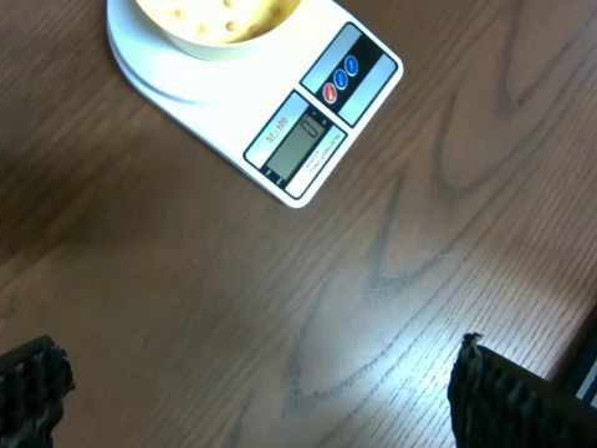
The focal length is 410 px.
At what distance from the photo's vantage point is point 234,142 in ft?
0.981

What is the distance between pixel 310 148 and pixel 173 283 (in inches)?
5.81

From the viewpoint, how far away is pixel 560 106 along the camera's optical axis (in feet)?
1.215

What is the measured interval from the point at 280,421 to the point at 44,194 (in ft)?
0.825

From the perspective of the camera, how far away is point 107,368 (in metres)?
0.290

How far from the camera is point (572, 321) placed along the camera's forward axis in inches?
13.91

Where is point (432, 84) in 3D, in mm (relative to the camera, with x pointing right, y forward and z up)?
(113, 354, 119)

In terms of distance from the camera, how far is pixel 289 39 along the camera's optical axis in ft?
1.020

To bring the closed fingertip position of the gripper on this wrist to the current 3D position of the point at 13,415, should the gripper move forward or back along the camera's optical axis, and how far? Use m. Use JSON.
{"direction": "back", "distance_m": 0.020}

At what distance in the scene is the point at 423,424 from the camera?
0.325 metres

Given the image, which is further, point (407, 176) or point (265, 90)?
point (407, 176)

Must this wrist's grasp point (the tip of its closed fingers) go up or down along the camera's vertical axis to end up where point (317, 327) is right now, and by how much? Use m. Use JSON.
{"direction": "down", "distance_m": 0.047}

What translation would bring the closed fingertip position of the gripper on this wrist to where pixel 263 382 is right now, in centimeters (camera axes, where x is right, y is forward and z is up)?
(-1.8, 21.3, -8.8)

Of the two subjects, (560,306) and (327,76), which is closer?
(327,76)

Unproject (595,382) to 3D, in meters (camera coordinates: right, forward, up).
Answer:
(0.230, 0.333, -0.124)

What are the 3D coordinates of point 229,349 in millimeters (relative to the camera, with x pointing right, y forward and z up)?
(-53, 306, -96)

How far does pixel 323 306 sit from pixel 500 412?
239 millimetres

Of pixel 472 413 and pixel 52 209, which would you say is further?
pixel 52 209

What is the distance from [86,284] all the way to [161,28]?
0.191 m

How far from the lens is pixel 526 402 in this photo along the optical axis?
76 mm

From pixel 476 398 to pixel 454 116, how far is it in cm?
30.6

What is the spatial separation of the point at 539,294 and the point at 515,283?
2.2 centimetres

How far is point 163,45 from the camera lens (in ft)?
0.923

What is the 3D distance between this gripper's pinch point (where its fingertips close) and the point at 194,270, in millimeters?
225

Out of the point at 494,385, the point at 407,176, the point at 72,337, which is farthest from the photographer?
the point at 407,176

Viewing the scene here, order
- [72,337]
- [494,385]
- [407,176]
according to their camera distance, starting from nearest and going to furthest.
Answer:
1. [494,385]
2. [72,337]
3. [407,176]

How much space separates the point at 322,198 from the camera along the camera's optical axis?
12.96 inches
